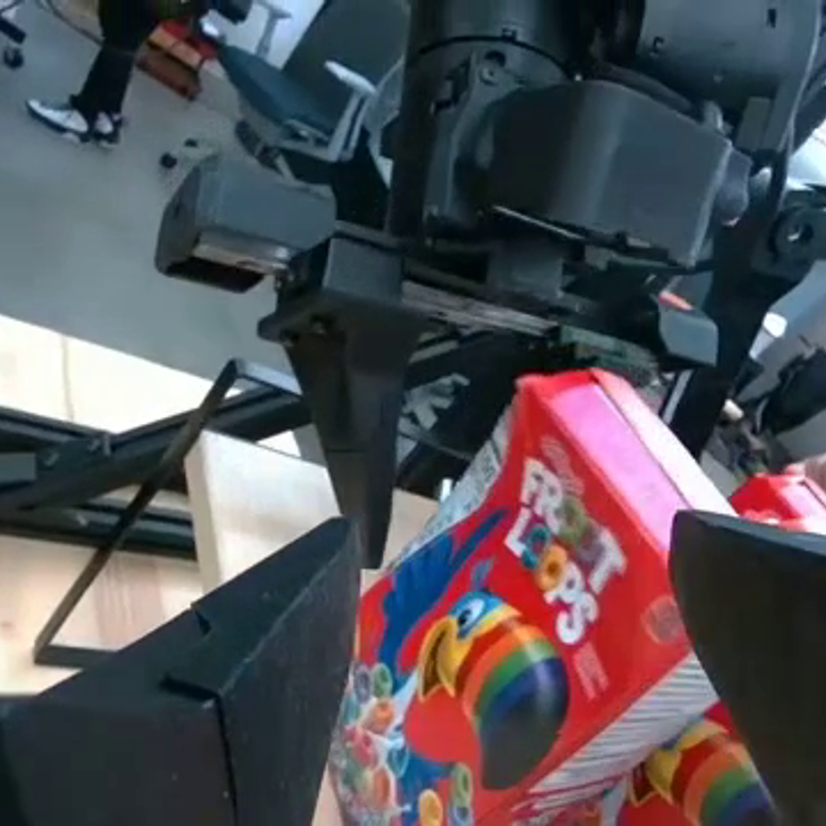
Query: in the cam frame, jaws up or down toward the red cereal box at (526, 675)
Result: Down
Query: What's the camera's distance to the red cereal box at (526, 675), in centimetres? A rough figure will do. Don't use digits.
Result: Seventeen centimetres
